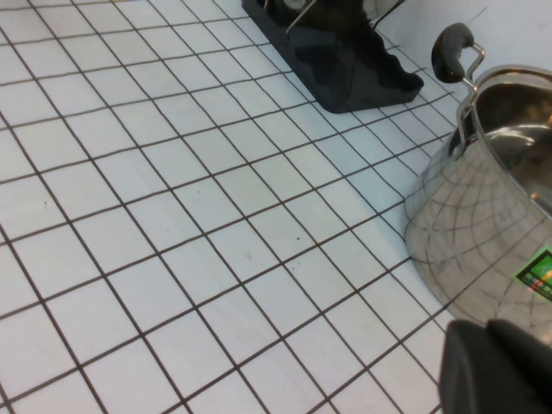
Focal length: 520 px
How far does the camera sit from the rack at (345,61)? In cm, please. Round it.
Its depth is about 60 cm.
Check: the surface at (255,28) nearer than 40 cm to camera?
nope
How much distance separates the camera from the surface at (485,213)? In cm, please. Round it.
37 cm or so.
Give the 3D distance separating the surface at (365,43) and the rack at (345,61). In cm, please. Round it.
About 5 cm apart.
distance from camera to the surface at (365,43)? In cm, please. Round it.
Its depth is about 64 cm.
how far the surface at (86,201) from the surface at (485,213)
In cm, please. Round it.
Around 28 cm.
